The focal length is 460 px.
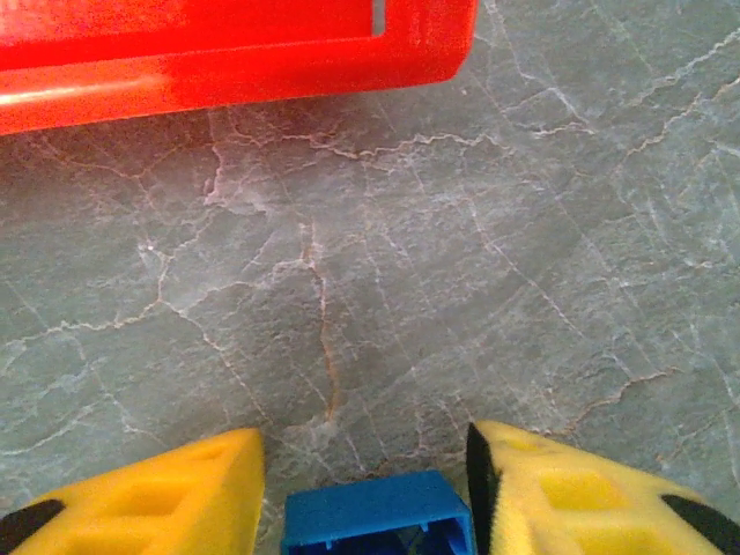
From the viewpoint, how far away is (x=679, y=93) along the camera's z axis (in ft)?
0.369

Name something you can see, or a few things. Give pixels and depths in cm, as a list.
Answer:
- small blue plastic lego brick [372, 518]: 8.2 cm

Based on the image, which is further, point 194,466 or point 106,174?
point 106,174

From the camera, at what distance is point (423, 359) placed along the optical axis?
100 mm

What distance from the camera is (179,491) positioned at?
0.073 metres

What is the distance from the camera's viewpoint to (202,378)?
0.310ft

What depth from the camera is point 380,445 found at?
98 mm

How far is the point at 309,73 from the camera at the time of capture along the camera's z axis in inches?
2.77

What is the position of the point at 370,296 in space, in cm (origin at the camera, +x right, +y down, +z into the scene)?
(0.1, 0.4, 10.0)

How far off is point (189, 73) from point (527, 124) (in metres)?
0.077

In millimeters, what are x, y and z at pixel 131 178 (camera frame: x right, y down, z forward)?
(-49, -21, 96)

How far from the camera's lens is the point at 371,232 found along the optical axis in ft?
0.331

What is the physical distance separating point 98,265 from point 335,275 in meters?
0.049

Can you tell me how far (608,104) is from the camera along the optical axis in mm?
110

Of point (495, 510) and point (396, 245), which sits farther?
point (396, 245)

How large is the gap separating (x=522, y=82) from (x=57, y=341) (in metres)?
0.118

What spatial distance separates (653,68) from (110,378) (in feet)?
0.476

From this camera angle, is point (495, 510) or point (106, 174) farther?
point (106, 174)
